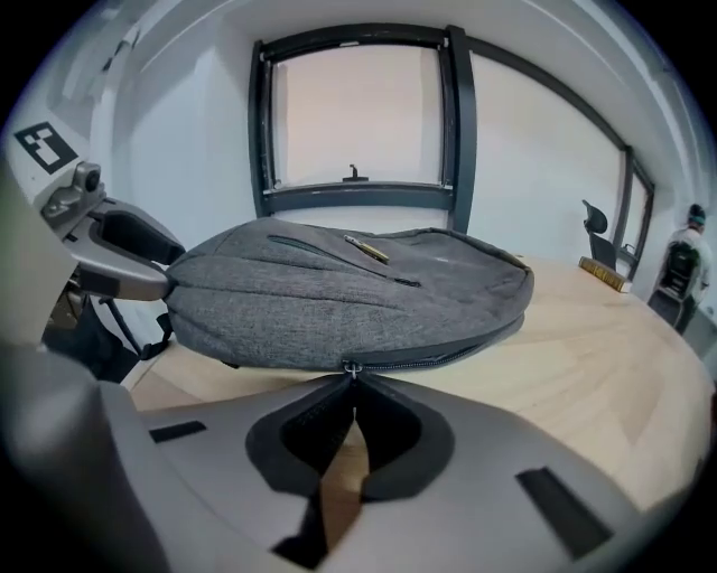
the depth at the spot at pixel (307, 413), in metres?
approximately 0.060 m
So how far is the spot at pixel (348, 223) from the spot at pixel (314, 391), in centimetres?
approximately 76.7 cm
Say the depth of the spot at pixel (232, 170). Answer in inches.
approximately 20.1 in
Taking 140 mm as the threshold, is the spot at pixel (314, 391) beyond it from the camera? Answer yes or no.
no
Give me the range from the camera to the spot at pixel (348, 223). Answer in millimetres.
approximately 754 mm
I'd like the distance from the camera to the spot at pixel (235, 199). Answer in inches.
approximately 23.0 in
